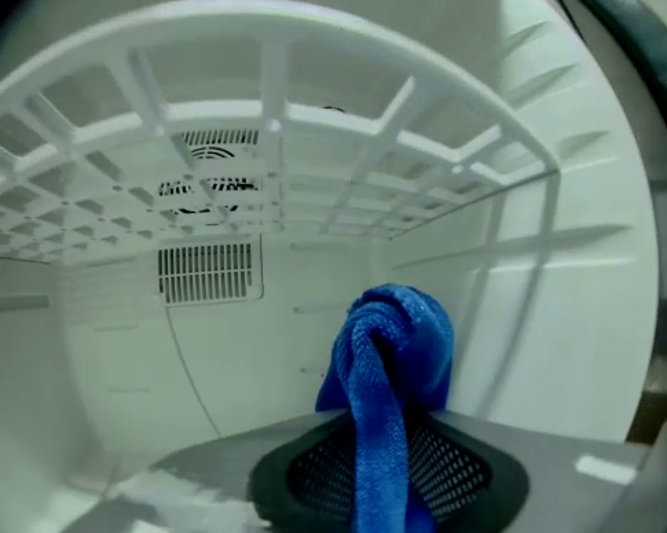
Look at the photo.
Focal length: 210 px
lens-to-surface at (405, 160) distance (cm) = 17.0
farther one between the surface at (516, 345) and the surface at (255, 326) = surface at (255, 326)
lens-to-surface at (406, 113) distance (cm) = 5.2
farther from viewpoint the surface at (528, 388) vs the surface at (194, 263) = surface at (194, 263)
